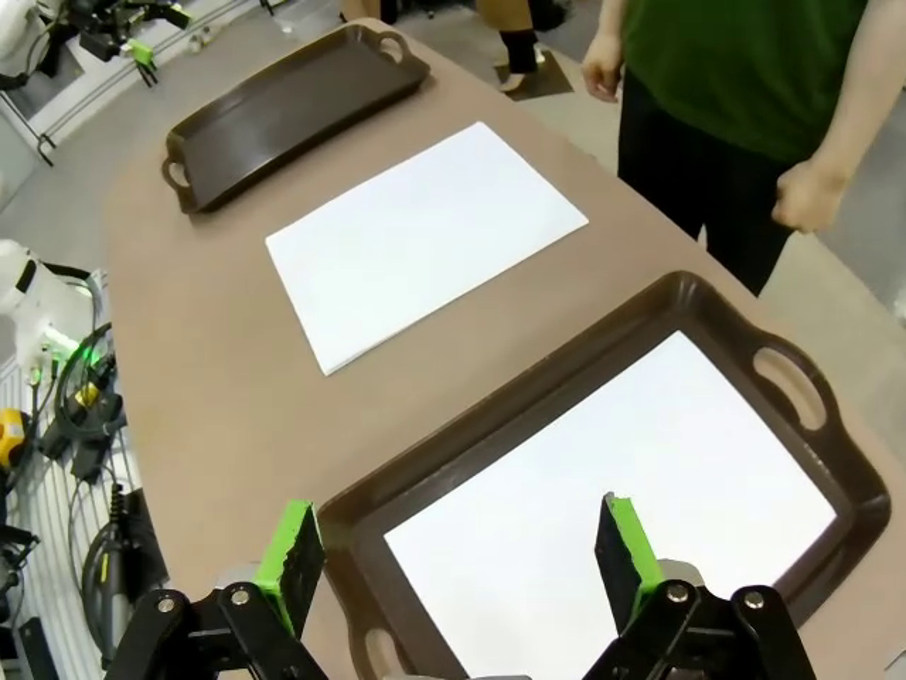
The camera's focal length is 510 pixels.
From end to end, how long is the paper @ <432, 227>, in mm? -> 297 mm
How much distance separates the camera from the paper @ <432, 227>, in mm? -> 521 mm
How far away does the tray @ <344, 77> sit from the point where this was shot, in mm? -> 708 mm
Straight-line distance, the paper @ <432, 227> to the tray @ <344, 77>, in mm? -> 385 mm
